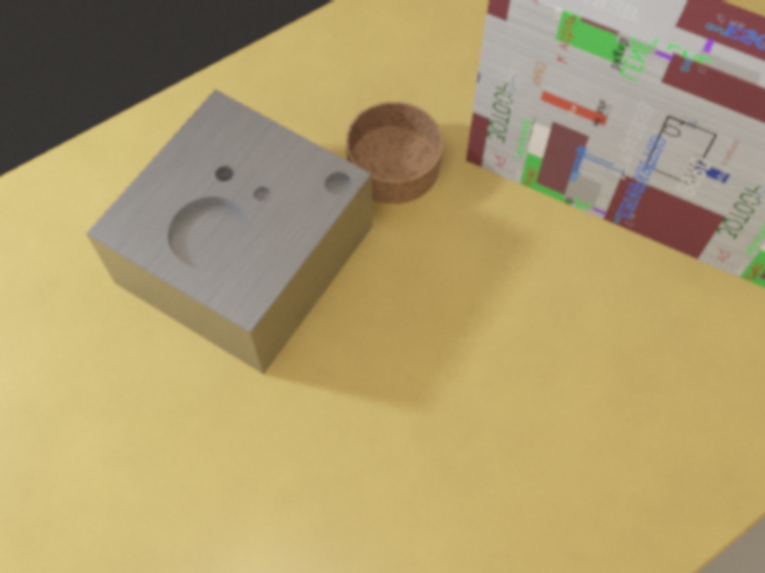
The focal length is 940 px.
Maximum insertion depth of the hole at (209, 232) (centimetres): 0.8 cm
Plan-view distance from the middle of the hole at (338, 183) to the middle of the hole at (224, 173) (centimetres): 7.7 cm
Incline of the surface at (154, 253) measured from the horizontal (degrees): 0 degrees
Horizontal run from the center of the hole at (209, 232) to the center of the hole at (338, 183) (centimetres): 9.1 cm
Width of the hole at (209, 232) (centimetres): 5.4 cm
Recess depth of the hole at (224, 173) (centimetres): 1.3 cm
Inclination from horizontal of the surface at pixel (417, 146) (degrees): 1 degree
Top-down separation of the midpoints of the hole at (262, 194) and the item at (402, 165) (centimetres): 11.5 cm
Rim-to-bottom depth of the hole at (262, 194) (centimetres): 0.5 cm
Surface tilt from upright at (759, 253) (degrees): 0 degrees
